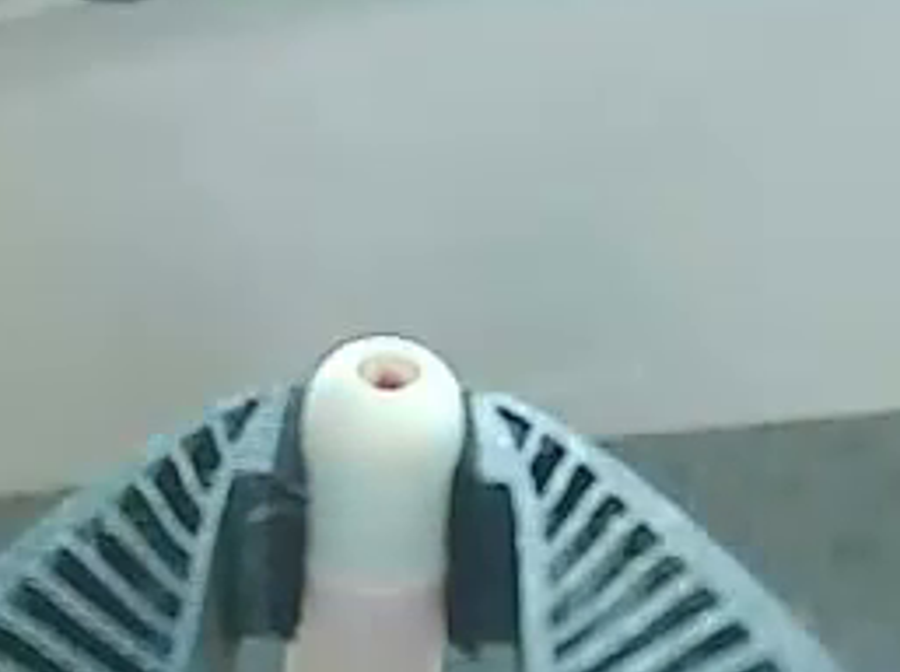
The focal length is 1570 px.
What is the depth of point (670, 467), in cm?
61.9
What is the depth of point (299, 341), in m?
0.660
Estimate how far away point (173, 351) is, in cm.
68.0
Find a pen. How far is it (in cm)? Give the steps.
Location: (365, 586)
Opposite edges: (292, 646), (442, 659)
Apparent span = sqrt((442 - 292)^2 + (659 - 646)^2) = 151 px
Actual span: about 1.2 cm
Distance from the camera = focal length * actual span / apparent span = 1570 * 1.2 / 151 = 12.5 cm
